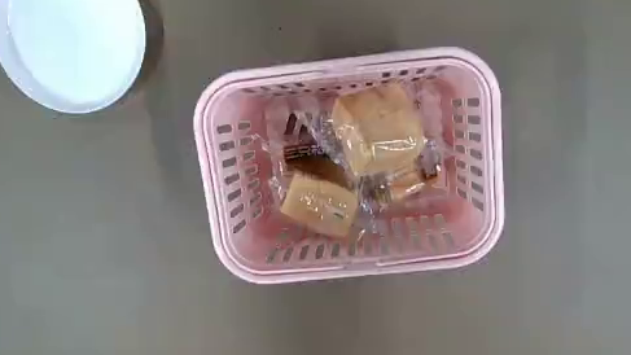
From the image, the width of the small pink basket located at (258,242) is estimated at 194 mm.
